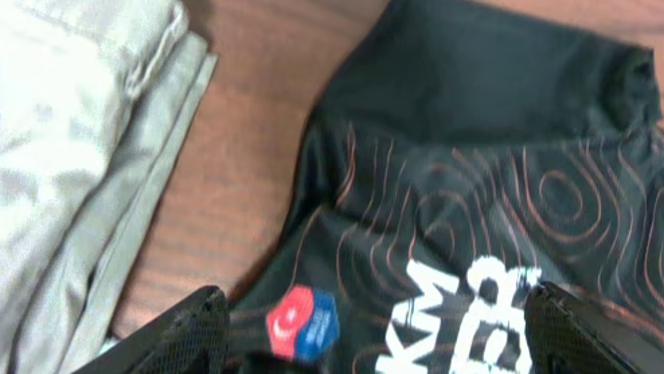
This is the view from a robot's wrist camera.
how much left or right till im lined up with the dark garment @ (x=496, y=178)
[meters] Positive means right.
0.078
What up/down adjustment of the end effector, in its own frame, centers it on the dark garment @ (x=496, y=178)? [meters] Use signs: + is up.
-0.070
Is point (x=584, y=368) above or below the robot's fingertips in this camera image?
below
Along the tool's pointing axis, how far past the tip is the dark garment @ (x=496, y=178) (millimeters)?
182
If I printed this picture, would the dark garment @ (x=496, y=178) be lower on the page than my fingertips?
no
